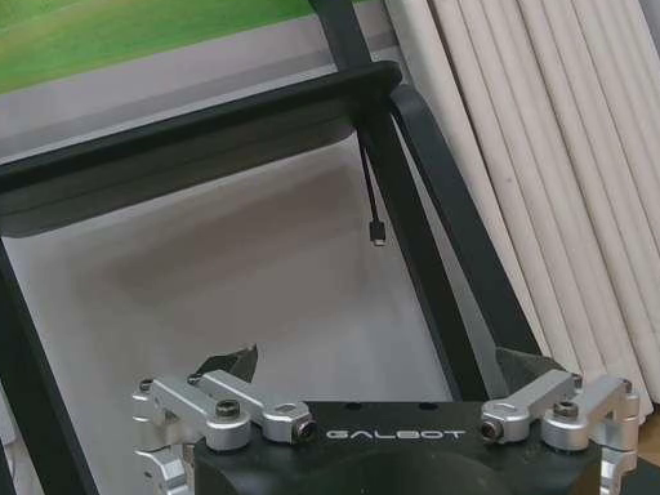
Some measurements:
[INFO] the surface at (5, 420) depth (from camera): 0.694 metres.
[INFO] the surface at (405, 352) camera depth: 0.833 metres.
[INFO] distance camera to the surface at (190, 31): 0.781 metres.
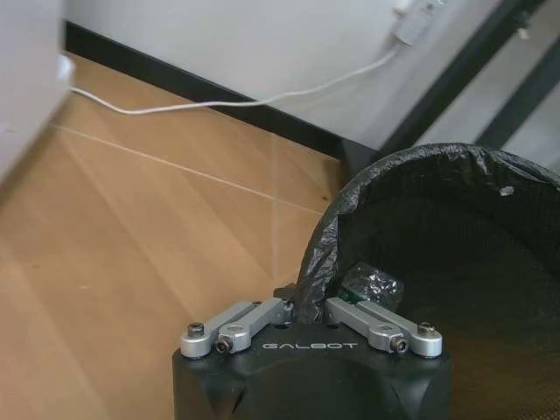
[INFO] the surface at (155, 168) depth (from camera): 0.604 metres.
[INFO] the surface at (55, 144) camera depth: 0.539 metres.
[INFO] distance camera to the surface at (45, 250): 0.428 metres.
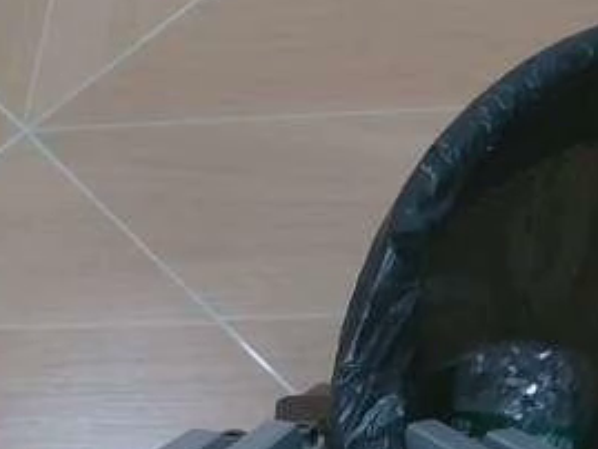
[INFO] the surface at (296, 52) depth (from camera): 0.621 metres.
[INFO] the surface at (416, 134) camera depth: 0.573 metres.
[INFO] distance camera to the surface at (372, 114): 0.586 metres.
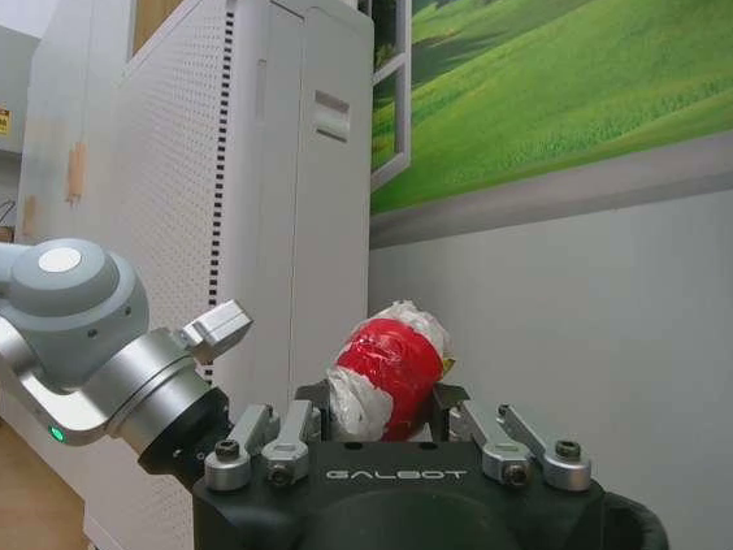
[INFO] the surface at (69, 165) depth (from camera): 1.557 metres.
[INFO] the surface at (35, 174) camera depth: 2.036 metres.
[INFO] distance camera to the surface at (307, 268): 0.803 metres.
